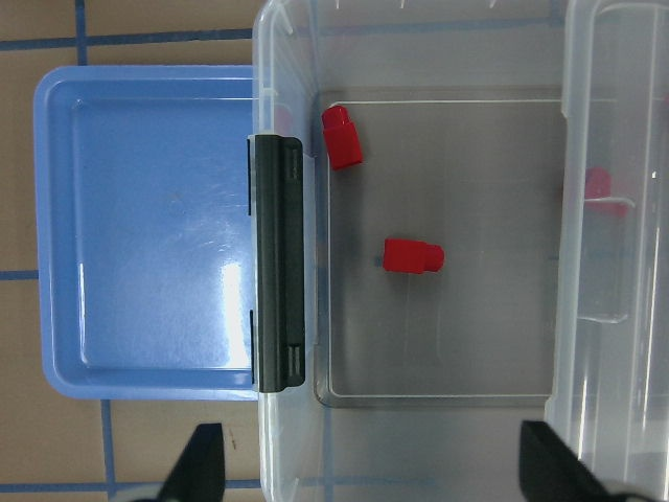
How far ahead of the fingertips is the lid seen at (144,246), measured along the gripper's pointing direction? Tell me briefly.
Around 35.6cm to go.
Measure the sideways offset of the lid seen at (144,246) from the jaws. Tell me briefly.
About 21.6cm left.
